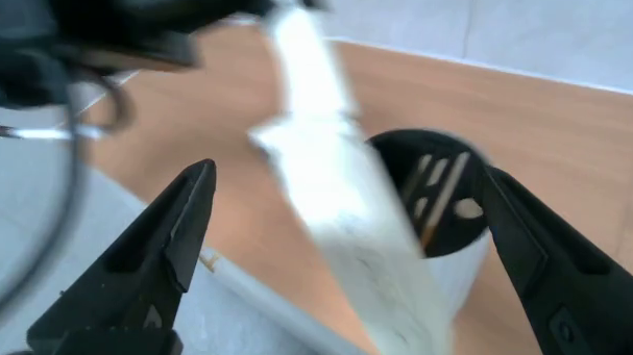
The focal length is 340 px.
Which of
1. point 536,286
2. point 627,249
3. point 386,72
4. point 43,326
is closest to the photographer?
point 43,326

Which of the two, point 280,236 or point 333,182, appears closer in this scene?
point 333,182

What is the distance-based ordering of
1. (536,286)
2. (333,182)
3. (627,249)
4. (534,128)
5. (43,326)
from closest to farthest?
(43,326)
(536,286)
(333,182)
(627,249)
(534,128)

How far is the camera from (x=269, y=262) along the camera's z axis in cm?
50.9

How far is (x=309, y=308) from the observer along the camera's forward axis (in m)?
0.452

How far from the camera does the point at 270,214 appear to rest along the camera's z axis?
22.40 inches

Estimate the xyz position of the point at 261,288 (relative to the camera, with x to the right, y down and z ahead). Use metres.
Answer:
(-0.079, 0.159, 0.486)

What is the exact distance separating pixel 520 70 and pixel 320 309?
575mm

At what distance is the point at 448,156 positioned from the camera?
1.056ft

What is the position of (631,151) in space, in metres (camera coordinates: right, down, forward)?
(0.482, -0.040, 0.512)

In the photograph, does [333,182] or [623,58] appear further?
[623,58]

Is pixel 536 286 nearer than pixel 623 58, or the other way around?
pixel 536 286

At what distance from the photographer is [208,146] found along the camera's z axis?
0.728 m

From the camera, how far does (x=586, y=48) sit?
55.6 centimetres

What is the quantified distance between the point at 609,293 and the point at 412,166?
0.259m

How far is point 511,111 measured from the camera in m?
0.615

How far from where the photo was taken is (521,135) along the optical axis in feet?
1.876

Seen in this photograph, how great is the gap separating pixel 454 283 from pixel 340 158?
0.203 meters

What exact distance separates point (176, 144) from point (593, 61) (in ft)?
2.657

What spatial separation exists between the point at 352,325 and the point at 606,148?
0.480 metres

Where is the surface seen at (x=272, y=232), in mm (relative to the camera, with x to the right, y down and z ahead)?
(-70, 88, 544)

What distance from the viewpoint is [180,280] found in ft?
0.313

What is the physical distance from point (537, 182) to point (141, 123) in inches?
33.54
